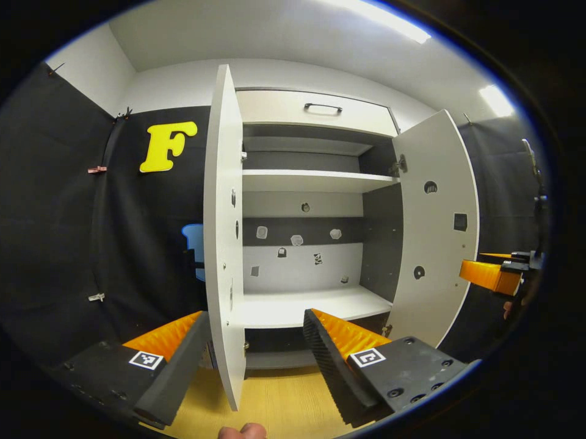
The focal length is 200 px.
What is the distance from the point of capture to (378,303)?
1.788ft

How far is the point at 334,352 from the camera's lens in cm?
7.9

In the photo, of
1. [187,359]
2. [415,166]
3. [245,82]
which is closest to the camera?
[187,359]

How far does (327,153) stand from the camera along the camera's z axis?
0.744 m

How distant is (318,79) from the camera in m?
0.875

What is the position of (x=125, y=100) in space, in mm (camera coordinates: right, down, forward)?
(-848, -758, 564)

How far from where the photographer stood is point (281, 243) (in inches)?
28.76

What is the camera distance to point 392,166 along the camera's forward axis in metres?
0.527

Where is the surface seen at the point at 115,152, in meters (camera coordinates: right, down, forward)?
(-0.769, -0.360, 0.558)

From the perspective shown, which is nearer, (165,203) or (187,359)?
(187,359)

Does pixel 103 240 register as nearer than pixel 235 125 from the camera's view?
No

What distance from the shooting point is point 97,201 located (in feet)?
1.691

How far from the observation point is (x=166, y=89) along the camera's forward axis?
0.662m

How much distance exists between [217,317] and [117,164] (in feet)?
2.844

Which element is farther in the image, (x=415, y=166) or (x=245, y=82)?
(x=245, y=82)

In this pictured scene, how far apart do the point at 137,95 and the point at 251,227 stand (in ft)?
3.451

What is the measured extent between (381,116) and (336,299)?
2.303 ft

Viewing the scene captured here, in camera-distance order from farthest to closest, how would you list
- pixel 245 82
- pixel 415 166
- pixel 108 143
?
pixel 245 82 > pixel 108 143 > pixel 415 166

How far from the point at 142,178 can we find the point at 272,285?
2.408 feet

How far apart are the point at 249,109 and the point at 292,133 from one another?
0.478ft

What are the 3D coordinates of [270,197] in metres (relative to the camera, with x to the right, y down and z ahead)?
(-0.080, -0.089, 0.711)

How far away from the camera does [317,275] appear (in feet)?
2.535

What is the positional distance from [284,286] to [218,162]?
0.664 m
